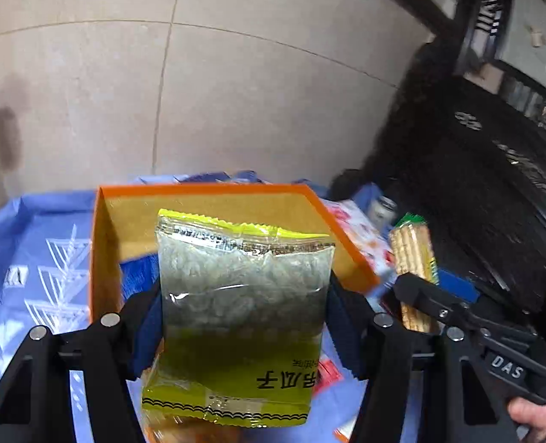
The estimated depth of point (203, 77) from the camera is 36.9 centimetres.
Point (360, 104) appears at a camera distance of 53.3 centimetres.
Along the camera's viewing axis, point (134, 207) is 33.8 centimetres out.
Point (269, 151) sits 52.8 centimetres from the camera.
Point (331, 387) is at a depth of 30.8 centimetres.
